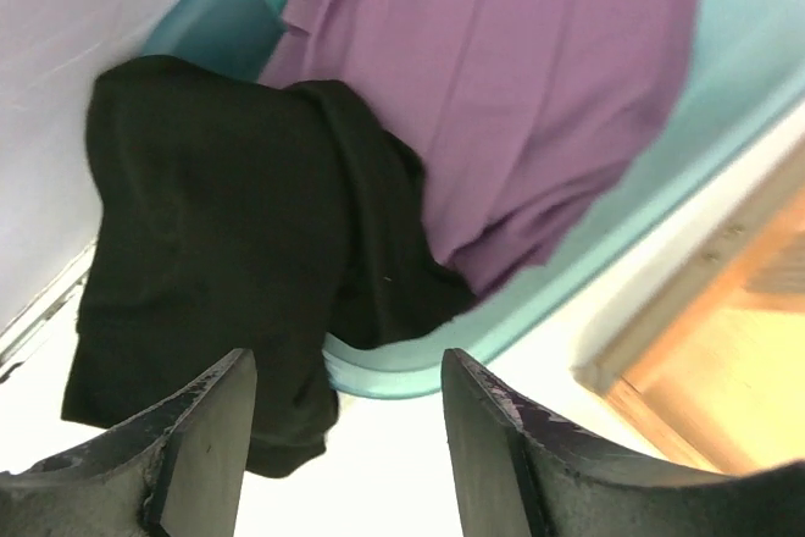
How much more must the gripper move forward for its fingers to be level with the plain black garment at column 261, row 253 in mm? 112
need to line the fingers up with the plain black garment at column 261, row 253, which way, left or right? left
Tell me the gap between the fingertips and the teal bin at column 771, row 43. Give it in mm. 314
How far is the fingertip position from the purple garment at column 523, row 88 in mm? 211
